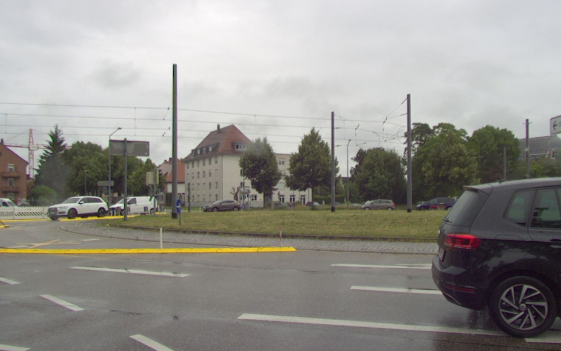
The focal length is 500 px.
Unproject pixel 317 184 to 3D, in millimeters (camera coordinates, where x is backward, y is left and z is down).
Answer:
(-77641, -5812, 1335)

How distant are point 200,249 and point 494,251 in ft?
27.0

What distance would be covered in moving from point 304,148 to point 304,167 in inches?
120

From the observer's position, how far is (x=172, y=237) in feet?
50.3

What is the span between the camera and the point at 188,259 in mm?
10662

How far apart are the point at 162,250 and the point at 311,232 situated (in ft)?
14.8

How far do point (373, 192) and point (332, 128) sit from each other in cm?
3307

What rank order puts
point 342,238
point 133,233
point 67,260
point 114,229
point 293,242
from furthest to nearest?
point 114,229
point 133,233
point 342,238
point 293,242
point 67,260

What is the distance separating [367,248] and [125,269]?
573 cm

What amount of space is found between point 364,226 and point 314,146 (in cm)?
5762

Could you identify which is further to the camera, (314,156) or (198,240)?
(314,156)

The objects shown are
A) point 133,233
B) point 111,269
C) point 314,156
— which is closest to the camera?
point 111,269

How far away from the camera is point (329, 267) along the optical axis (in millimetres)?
9528

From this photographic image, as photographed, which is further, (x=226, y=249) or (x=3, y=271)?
(x=226, y=249)

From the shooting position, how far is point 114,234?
56.0 feet

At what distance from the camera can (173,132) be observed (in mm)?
28079

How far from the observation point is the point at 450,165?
72.1m

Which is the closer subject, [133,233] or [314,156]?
[133,233]

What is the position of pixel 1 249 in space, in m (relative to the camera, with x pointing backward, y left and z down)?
(-12.97, 7.39, 1.91)

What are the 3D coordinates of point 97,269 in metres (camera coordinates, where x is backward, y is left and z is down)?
(-9.49, 3.53, 1.75)

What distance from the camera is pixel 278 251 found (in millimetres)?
11881

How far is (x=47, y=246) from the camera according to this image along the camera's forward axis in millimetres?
14032

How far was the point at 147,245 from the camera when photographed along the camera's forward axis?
45.5 feet
